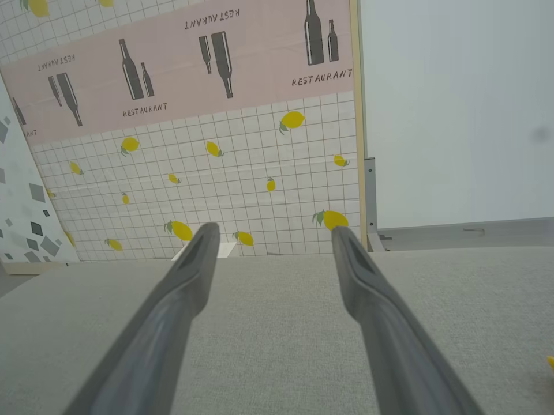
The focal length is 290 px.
[request] How far off is the spot at <416, 158> from whoever took this picture?
(A) 41.1 inches
(B) 25.2 inches
(C) 15.5 inches
[reply] A
[request] From where this photo was taken, how far away is the spot at <318, 135>?
(A) 20.5 inches
(B) 35.2 inches
(C) 12.0 inches
[reply] B
[request] which one closer to camera, the spot at <266, 311> or the spot at <150, 185>?
(A) the spot at <266, 311>
(B) the spot at <150, 185>
[reply] A
[request] How far away from the viewer does the spot at <460, 195> sit?
(A) 92.2 inches
(B) 19.3 inches
(C) 42.2 inches
[reply] C
[request] Depth reading at the spot at <27, 364>?
(A) 56.6 inches
(B) 117.4 inches
(C) 13.1 inches
(D) 27.3 inches
[reply] C
[request] If I'm looking through this camera, how far away is the spot at <256, 305>?
(A) 7.0 inches
(B) 14.9 inches
[reply] B
